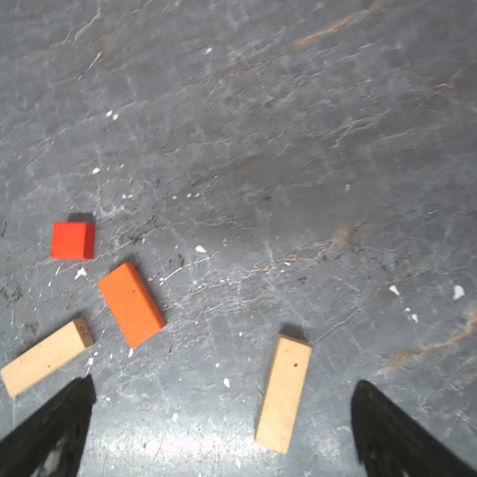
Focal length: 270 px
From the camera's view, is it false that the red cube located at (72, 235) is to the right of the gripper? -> Yes.
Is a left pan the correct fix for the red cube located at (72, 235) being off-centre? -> Yes.
